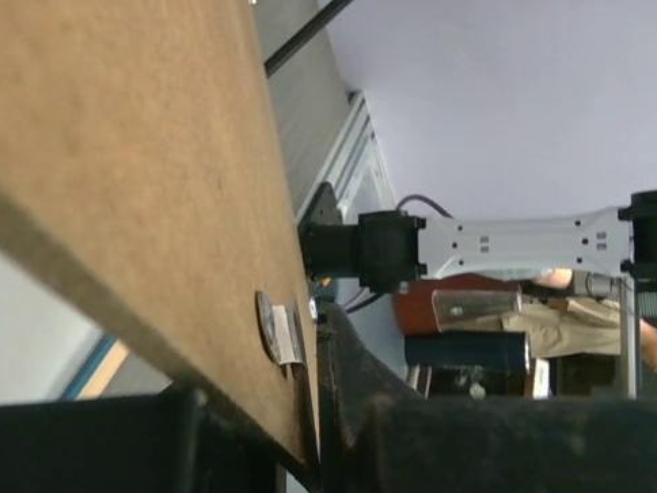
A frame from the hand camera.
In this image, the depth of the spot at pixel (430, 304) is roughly 1.01 m.
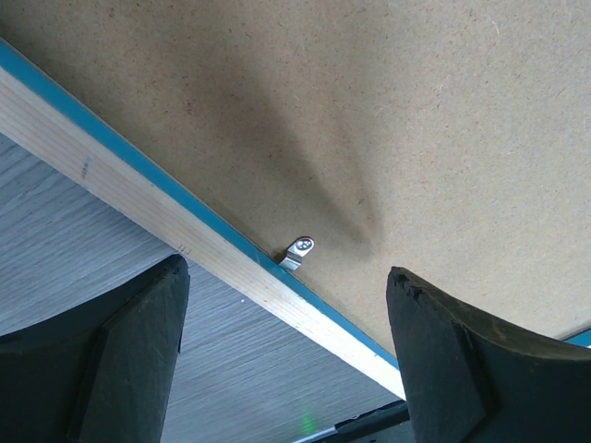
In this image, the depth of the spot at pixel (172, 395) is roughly 0.23 m.
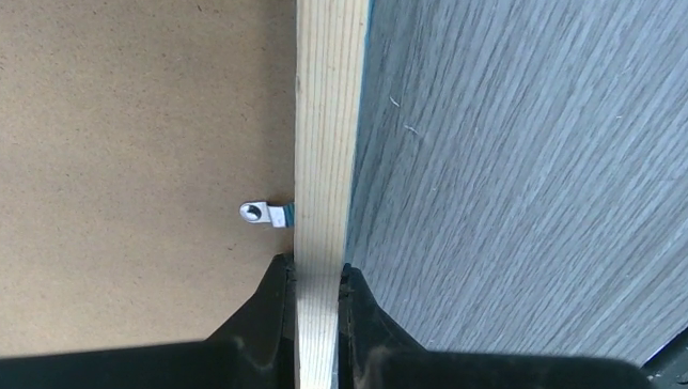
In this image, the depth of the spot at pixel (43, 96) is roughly 0.12 m.
